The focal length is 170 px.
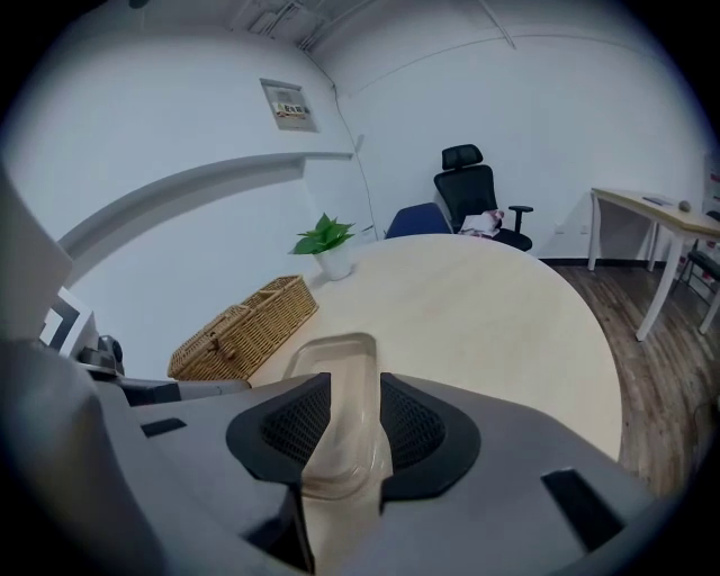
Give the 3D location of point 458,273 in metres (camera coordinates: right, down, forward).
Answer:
(0.199, -0.026, 0.309)

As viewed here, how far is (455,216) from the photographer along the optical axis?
4.076 ft

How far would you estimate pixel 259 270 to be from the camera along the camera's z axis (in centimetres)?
97.6

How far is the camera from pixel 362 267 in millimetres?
525

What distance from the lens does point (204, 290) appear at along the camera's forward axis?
725 millimetres

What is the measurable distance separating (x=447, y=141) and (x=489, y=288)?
5.196ft

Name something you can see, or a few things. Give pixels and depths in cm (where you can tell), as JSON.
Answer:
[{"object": "desk", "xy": [653, 225]}, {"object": "office chair", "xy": [473, 186], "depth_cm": 110.5}]

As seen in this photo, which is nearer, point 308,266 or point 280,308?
point 280,308

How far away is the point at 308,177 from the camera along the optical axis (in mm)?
1167

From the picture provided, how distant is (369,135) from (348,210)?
31.85 inches

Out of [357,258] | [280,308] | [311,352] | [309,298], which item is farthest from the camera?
[357,258]

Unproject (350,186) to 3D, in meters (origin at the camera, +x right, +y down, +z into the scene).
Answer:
(-0.073, -0.976, 1.504)

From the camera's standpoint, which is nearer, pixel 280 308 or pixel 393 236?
pixel 280 308

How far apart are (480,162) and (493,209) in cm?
40.0

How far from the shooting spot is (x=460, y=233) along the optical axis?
119.0 centimetres

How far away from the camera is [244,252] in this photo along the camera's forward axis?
0.901m

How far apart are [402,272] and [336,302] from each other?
17.0 cm

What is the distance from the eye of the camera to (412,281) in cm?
34.8
